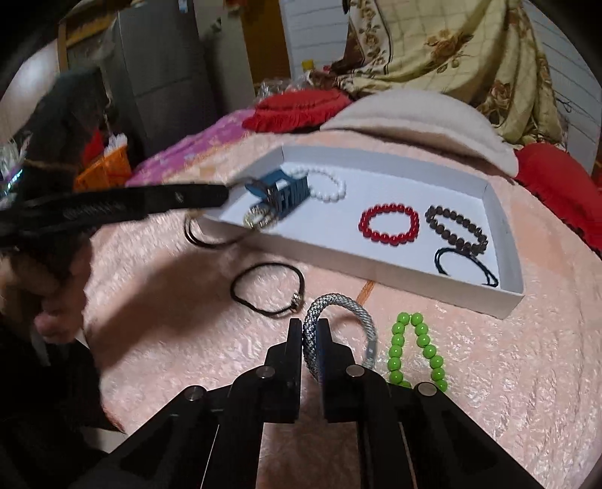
additional distance the point at <484, 244> beyond the point at <470, 321> (meters): 0.040
the point at <437, 91> range from camera (meters): 0.542
distant one of the point at <217, 133>, the point at <251, 82>: point at <251, 82>
the point at <472, 271> z distance from camera (meters): 0.175
est. distance the point at <406, 292> to the point at <484, 244> (meters): 0.114
